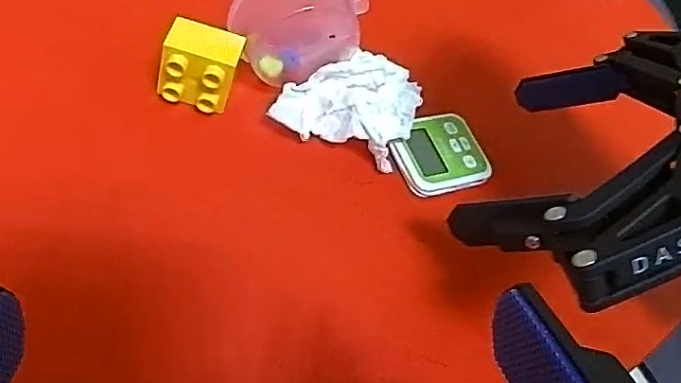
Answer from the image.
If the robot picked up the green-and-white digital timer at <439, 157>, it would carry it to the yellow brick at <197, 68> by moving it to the left in the frame.
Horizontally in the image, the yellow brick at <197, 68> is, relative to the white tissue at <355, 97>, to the left.
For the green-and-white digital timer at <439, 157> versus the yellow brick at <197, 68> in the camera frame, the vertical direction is down.
